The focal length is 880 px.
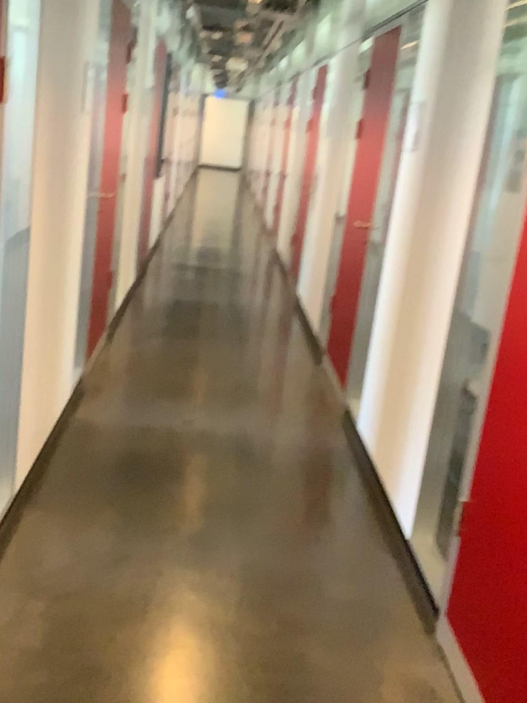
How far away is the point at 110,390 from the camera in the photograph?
481 cm

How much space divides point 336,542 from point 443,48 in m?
2.11

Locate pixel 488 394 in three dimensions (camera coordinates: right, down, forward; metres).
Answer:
(0.67, 0.13, 2.69)

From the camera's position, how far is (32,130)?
111 inches

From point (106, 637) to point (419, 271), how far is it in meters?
1.97

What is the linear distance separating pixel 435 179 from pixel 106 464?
1.83m

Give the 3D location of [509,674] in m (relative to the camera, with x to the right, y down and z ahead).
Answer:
(0.62, 0.82, 2.28)

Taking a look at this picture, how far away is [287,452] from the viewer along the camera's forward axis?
426cm

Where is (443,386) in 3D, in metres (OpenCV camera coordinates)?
(0.65, 0.13, 3.25)

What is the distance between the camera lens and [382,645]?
278 cm

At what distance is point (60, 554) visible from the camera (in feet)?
9.91

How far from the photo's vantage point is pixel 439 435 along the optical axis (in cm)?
326

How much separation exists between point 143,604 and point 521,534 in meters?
1.20

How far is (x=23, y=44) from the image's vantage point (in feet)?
8.32

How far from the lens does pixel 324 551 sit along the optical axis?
3346mm

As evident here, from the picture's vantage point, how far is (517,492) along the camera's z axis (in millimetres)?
2368
